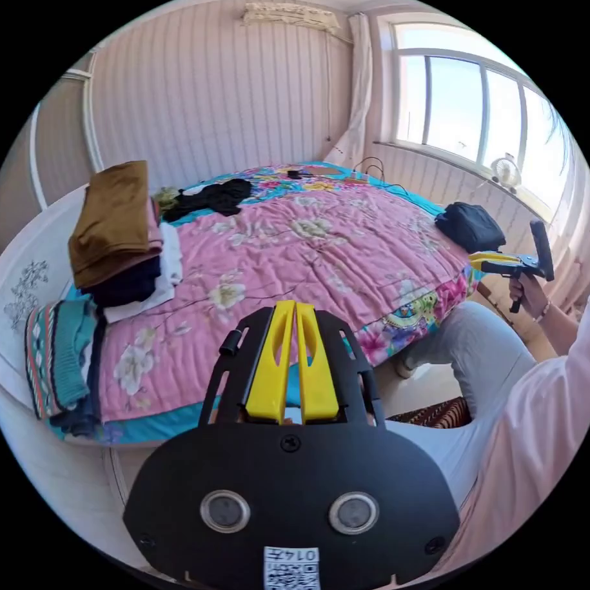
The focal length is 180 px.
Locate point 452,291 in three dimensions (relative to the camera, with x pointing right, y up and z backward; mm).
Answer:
(592, 18, -530)

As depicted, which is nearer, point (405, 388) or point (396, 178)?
point (405, 388)

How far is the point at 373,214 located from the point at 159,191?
1709 mm

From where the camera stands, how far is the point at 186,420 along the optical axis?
1.067ft

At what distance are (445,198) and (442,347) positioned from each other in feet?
6.091

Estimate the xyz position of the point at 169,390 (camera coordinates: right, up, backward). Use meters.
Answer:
(-0.294, -0.219, -0.330)

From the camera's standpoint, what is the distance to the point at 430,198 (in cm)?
158.4

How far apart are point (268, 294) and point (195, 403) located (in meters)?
0.336

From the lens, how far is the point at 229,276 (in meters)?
0.550

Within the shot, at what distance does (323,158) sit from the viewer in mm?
2153

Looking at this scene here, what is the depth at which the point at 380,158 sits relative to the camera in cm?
191.0

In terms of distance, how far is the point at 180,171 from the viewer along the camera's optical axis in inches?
61.79

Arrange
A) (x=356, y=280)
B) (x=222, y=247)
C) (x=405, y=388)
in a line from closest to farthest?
(x=356, y=280) < (x=222, y=247) < (x=405, y=388)

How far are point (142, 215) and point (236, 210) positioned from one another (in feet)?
2.027

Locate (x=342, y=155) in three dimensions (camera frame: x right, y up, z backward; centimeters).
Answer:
(62.3, 187.5, -199.6)

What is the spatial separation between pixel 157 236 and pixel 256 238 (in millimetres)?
395

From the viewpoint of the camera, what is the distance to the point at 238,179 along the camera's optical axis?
4.272ft

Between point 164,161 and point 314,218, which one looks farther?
point 164,161

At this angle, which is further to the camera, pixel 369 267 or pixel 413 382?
pixel 413 382

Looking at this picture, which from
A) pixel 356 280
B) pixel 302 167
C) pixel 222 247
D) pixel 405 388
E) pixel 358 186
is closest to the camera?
pixel 356 280

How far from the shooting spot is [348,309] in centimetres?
46.4

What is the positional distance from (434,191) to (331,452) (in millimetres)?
2452

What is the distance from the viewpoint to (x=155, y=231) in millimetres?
411
